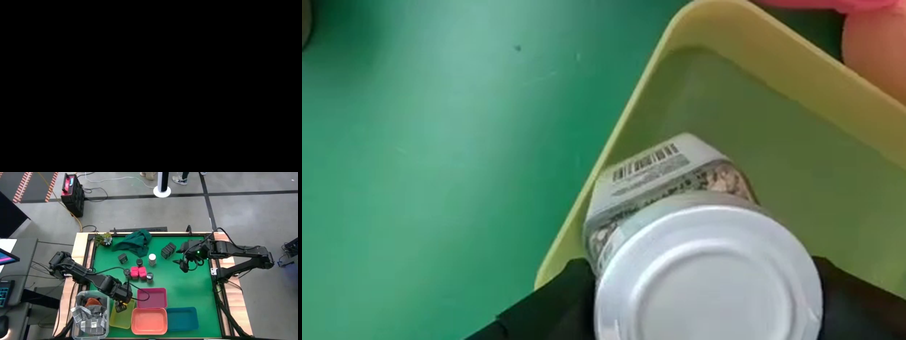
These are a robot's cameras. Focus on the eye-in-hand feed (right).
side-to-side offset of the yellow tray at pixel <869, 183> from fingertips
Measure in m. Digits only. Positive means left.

-0.099

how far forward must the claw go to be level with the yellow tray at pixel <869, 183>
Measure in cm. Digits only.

13.2

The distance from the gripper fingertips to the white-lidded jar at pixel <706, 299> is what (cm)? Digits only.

1.8

